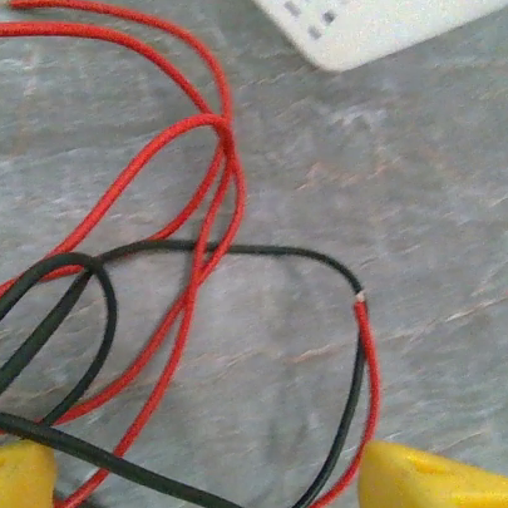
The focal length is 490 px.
(1) The white lattice plastic basket seen at (345, 26): how far above or below the gripper axis, as the wrist camera sees it? (in centimetres)
Solution: 7.7 up
(2) Which way must you shift to be aligned with the white lattice plastic basket seen at (345, 26): left or right?
Solution: right
(3) How far must the end effector move forward until its tips are level with the white lattice plastic basket seen at (345, 26)? (in centimetres) Digits only.
Solution: 10.8
